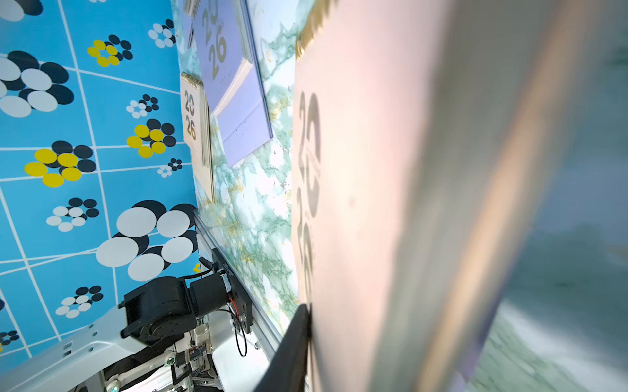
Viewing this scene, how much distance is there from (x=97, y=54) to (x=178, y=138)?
0.651ft

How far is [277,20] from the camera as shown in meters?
0.19

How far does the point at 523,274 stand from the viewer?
0.09 metres

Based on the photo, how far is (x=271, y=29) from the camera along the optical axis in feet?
0.65

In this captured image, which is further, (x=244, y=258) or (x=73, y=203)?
(x=73, y=203)

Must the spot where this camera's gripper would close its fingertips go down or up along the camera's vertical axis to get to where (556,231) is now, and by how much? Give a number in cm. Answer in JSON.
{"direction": "up", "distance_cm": 3.7}

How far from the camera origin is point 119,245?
55.7cm

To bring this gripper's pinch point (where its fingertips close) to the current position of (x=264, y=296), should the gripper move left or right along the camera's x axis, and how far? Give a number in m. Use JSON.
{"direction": "left", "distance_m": 0.084}

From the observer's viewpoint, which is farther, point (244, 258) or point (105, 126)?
point (105, 126)

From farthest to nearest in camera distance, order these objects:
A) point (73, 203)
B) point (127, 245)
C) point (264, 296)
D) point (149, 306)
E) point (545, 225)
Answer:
point (127, 245), point (73, 203), point (149, 306), point (264, 296), point (545, 225)

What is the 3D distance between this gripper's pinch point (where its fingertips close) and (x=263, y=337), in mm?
293

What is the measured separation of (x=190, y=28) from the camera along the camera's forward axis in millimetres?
376

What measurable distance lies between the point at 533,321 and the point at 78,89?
2.414 feet

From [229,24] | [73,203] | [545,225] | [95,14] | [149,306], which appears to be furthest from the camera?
[73,203]

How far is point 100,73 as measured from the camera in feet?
1.52

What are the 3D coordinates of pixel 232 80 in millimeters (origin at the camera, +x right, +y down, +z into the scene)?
(-107, -119, 250)

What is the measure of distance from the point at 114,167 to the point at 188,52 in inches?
12.54

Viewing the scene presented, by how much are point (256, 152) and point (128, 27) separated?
0.50m

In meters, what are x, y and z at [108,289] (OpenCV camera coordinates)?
(-0.564, 0.236, 0.568)

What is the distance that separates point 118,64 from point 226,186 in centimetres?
39.9

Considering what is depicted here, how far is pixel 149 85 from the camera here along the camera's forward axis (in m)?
0.52

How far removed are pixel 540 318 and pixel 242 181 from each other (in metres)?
0.30

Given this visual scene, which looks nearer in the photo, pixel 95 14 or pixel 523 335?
pixel 523 335

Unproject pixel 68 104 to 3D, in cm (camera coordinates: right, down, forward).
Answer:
(-52.5, -16.6, 44.8)

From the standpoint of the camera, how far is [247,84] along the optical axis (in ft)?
0.79

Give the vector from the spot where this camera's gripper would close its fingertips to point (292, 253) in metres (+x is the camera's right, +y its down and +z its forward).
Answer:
(-0.035, 0.009, 0.132)

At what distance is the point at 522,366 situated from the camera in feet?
0.31
